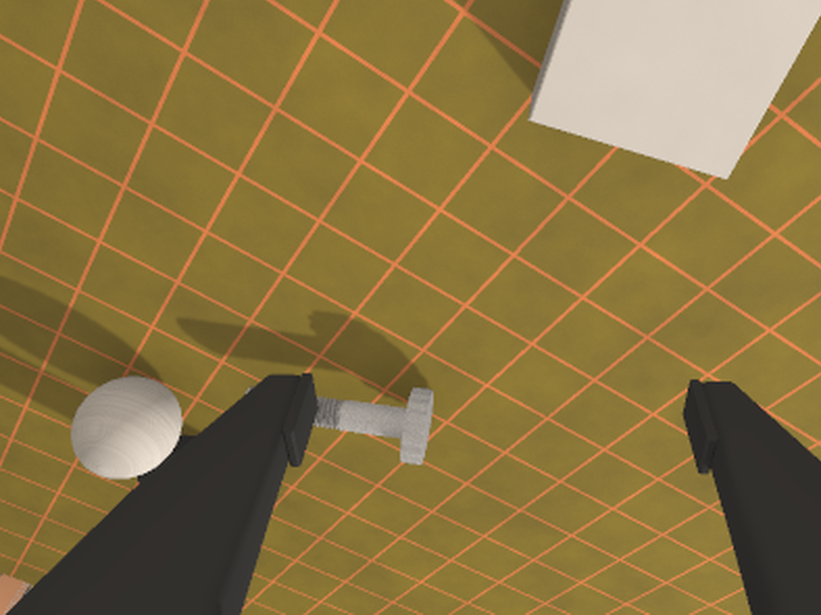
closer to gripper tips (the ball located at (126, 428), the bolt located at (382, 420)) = the bolt
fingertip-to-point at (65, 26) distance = 325mm
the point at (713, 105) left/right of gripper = right
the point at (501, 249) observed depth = 400mm
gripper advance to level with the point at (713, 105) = 187mm
